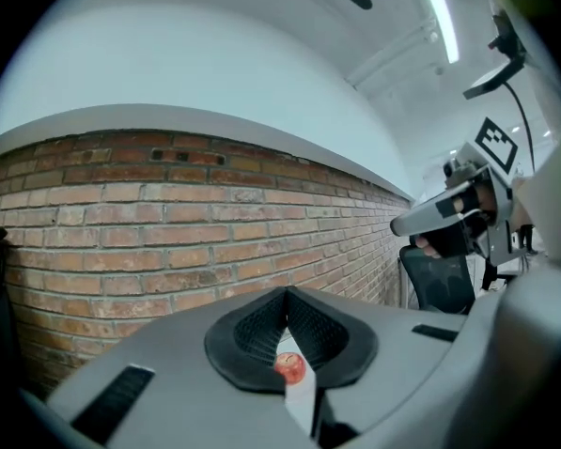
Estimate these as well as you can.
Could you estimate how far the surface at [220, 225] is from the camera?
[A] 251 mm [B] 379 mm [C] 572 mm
B
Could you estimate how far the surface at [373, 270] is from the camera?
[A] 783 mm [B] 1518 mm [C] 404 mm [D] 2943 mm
A
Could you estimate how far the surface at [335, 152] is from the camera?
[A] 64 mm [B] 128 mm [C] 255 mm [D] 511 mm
D
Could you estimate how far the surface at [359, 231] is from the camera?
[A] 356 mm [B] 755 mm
B
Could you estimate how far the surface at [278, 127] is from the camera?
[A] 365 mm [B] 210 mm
A
